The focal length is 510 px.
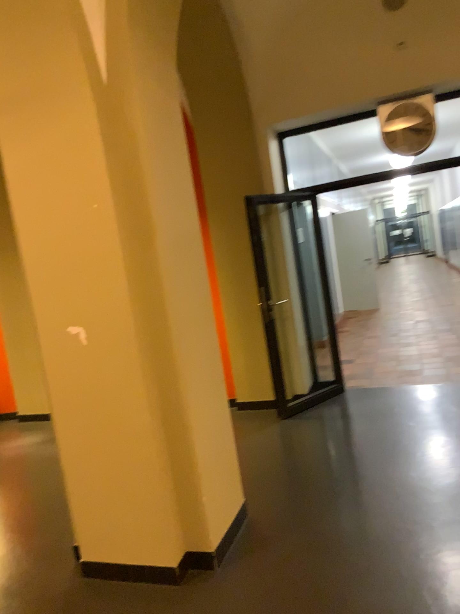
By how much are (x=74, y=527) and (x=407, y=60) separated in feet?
14.0

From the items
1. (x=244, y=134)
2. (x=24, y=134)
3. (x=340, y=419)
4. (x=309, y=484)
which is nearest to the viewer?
(x=24, y=134)

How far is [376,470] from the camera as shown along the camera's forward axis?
327cm

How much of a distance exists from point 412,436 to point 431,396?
93 cm

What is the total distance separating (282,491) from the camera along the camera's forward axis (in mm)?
3188

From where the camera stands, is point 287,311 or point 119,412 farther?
point 287,311

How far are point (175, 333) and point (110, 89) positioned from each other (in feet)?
3.82

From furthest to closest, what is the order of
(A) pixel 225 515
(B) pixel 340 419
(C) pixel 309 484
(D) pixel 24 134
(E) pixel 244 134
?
(E) pixel 244 134 → (B) pixel 340 419 → (C) pixel 309 484 → (A) pixel 225 515 → (D) pixel 24 134

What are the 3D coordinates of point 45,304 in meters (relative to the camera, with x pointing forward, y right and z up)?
(2.50, -0.90, -0.02)

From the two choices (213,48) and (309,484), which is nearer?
(309,484)

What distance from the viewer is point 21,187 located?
244 cm

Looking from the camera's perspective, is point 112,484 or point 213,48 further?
point 213,48

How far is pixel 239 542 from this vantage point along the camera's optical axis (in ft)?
8.82

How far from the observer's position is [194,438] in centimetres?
248

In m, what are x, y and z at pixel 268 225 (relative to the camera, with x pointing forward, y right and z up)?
(4.65, 0.36, 0.68)

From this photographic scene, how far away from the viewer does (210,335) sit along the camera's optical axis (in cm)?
281

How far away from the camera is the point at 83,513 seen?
2590 mm

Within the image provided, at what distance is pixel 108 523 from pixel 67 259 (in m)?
1.31

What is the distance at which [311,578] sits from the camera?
2.30 m

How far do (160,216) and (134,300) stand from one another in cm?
42

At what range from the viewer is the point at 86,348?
2441 millimetres

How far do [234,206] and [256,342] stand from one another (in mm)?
1313

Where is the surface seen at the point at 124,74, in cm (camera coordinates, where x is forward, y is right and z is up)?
(234, -48, 103)
